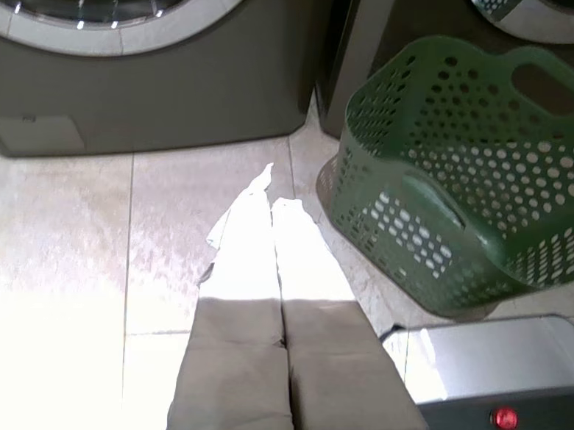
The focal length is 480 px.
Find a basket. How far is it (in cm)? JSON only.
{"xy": [479, 176], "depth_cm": 87.7}
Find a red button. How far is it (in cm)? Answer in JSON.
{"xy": [504, 419], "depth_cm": 56.1}
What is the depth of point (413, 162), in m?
0.984
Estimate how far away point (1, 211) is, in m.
0.995
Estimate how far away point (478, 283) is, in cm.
65.6
